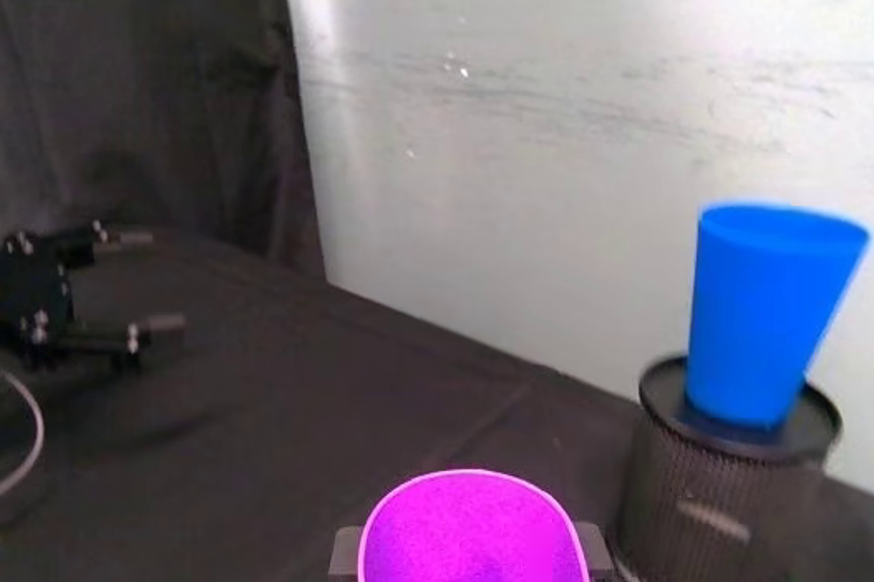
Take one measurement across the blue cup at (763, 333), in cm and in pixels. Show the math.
True span ≈ 9.9 cm
Endpoints: (745, 425), (788, 207)
Span in the image = √((788 − 745)² + (425 − 207)²) = 222 px
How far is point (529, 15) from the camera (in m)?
0.73
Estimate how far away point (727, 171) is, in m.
0.66
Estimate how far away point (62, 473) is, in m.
0.39
